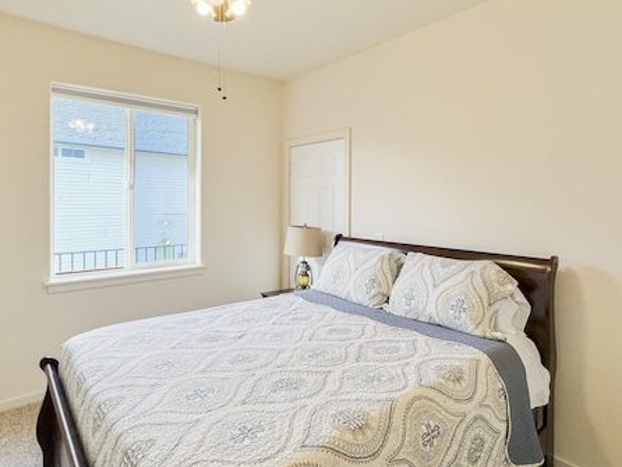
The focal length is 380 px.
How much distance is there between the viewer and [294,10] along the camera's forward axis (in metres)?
2.42

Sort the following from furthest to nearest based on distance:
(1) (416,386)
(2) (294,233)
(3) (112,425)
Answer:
1. (2) (294,233)
2. (1) (416,386)
3. (3) (112,425)

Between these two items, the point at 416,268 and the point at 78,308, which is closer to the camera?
the point at 416,268

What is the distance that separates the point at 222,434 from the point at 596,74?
7.81ft

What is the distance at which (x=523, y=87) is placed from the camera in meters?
2.24

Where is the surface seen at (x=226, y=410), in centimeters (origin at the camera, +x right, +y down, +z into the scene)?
(-28, 59, 129)

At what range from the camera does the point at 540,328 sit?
2.10m

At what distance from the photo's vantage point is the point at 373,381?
4.92ft

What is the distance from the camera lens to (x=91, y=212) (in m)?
3.00

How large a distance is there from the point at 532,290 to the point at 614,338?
411 millimetres

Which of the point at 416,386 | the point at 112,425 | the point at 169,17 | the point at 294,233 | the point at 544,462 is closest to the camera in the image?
the point at 112,425

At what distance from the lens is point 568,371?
2.16m

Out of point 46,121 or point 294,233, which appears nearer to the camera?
point 46,121

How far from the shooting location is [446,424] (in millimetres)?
1436

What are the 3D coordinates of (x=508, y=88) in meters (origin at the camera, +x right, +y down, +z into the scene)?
(1.18, -0.88, 2.31)

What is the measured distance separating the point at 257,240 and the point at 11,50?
244 centimetres

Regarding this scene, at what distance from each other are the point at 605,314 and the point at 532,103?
1.20m

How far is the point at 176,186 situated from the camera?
3.44 metres

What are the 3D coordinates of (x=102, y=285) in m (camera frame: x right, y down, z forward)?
(-1.65, 0.40, 2.98)

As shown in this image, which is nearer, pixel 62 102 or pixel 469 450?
pixel 469 450

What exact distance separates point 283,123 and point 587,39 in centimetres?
266

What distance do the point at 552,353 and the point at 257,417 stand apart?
5.49ft

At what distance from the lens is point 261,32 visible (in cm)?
275
